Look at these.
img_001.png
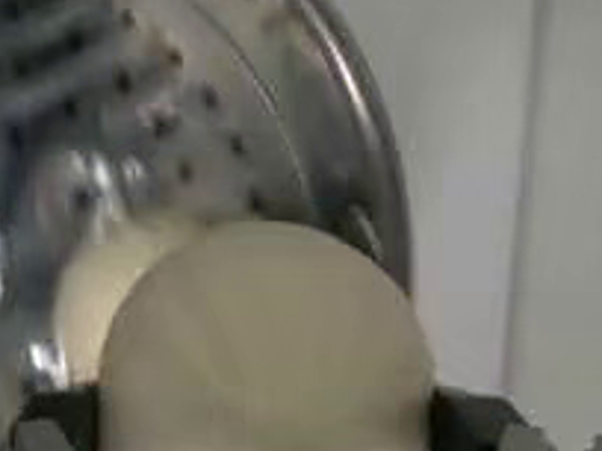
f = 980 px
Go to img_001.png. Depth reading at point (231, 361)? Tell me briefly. The camera is 23.0 centimetres from point (231, 361).
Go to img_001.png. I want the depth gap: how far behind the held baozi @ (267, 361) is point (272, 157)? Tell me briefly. Close to 16.7 centimetres.
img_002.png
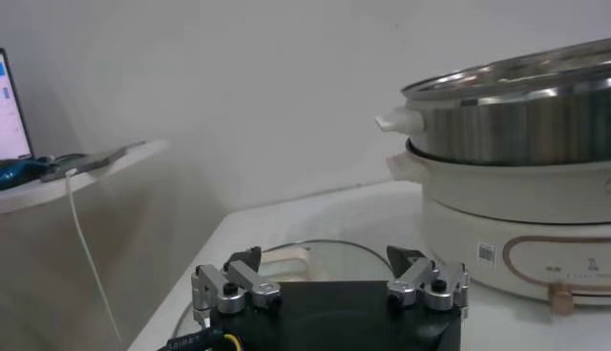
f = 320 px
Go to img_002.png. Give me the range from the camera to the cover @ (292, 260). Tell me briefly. About 39.8 centimetres.
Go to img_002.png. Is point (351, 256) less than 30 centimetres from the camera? Nope.
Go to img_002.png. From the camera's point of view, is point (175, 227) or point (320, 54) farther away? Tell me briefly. Farther: point (175, 227)
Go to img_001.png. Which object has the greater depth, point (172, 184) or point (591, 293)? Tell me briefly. Point (591, 293) is farther.
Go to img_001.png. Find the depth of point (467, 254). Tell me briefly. Its depth is about 60.1 centimetres.
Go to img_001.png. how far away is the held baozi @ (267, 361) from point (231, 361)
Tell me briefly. Straight line: 0.8 centimetres.
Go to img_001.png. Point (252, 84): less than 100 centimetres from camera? Yep.
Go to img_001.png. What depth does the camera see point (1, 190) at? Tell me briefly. Close to 36.4 centimetres.
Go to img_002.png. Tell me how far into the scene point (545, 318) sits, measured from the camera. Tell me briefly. Point (545, 318) sits about 28.6 centimetres away.
